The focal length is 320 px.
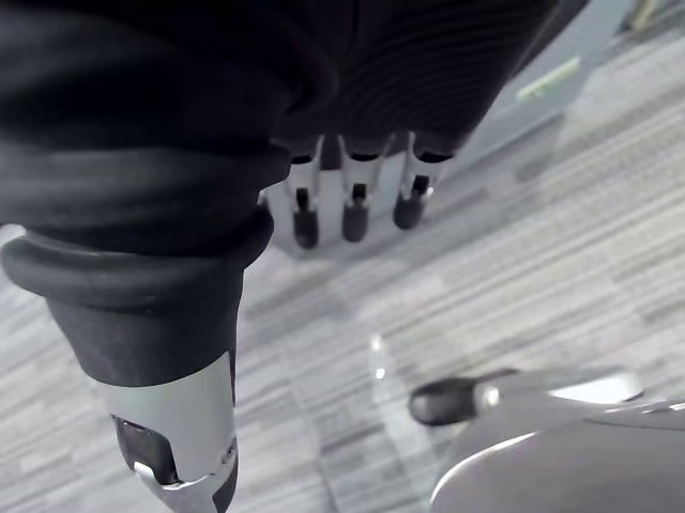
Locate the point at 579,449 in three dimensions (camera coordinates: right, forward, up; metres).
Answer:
(0.175, 0.230, -0.129)

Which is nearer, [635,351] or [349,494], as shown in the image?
[635,351]

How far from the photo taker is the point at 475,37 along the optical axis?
0.207ft

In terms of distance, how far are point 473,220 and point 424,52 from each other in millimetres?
564

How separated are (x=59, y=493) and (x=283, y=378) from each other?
24.37 inches

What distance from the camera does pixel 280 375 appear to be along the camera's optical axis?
63.1cm

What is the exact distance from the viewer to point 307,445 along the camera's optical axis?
60.0 centimetres

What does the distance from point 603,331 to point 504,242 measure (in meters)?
0.20

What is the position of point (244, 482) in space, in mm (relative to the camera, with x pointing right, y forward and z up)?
(-169, 621, -409)

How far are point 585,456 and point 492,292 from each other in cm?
35.1

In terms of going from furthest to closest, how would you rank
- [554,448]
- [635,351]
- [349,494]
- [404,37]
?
[349,494] → [635,351] → [554,448] → [404,37]

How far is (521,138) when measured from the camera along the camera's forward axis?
57.7 centimetres

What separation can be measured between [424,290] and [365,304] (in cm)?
10.9

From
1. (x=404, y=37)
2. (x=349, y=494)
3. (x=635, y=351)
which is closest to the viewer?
(x=404, y=37)

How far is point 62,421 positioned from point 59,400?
51mm

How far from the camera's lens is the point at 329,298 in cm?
62.8

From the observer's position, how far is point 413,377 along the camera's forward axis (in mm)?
564

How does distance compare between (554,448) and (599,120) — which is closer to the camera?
(554,448)

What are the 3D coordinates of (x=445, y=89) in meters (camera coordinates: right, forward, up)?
(0.026, 0.075, 0.041)

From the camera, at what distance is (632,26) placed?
54.7cm

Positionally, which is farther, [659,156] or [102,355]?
[659,156]

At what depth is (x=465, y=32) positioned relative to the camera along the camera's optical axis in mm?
62

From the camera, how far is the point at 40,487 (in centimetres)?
75.1
